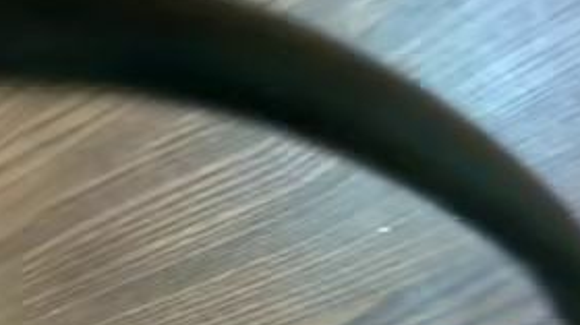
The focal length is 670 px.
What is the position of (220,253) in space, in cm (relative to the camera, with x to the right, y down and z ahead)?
(-2.9, 3.7, 27.2)

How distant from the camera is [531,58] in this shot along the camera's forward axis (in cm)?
23.5

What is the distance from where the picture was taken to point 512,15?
236mm

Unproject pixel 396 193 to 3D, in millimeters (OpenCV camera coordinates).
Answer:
(36, 11, 249)

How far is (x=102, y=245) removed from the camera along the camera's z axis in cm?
29.2

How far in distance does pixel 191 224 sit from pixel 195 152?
0.099 ft

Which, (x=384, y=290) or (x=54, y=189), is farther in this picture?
(x=54, y=189)

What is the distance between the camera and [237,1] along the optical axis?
0.268 metres

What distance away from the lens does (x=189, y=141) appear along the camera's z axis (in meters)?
0.276

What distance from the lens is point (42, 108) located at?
0.302m

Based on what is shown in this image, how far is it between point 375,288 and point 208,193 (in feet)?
0.245

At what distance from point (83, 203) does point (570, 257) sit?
0.191m

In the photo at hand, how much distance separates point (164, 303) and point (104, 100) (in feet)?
0.305

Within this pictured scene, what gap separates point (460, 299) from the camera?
0.243 metres

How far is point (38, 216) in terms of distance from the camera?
305 millimetres

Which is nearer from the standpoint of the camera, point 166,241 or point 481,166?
point 481,166

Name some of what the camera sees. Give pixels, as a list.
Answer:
- thick black band [322,52]

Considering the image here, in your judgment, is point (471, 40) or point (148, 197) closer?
point (471, 40)
